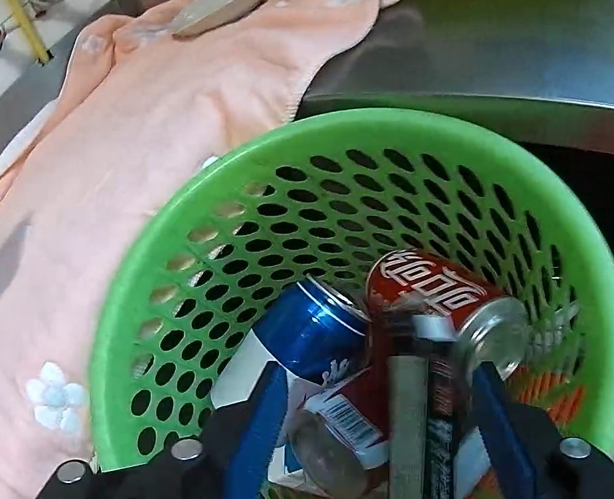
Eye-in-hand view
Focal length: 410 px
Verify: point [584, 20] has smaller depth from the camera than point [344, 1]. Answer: Yes
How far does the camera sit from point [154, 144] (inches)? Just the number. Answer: 11.4
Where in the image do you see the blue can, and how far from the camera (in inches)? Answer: [304, 327], 9.4in
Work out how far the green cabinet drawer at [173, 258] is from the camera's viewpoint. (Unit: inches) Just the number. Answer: Not in frame
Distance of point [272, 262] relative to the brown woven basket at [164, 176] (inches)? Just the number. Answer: Not in the image
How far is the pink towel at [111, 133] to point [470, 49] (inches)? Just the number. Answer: 13.0
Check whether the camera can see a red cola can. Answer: Yes
